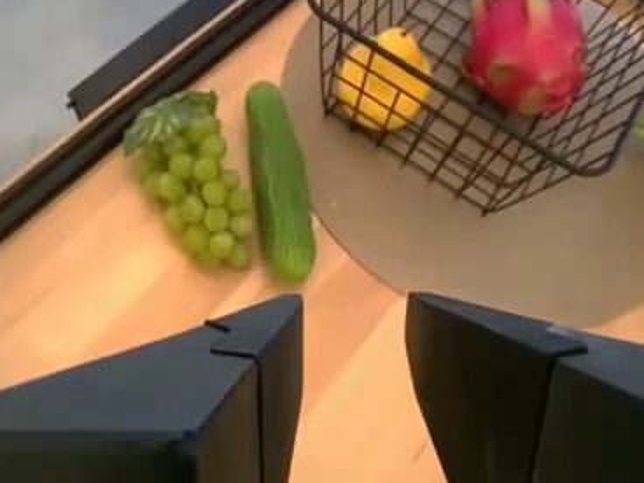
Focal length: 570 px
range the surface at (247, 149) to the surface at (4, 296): 0.21 meters
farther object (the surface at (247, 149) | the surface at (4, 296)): the surface at (247, 149)
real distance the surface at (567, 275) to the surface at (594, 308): 0.03 meters
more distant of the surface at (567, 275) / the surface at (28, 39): the surface at (28, 39)
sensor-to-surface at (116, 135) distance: 0.44 meters
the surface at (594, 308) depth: 0.45 meters
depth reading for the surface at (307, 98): 0.48 meters
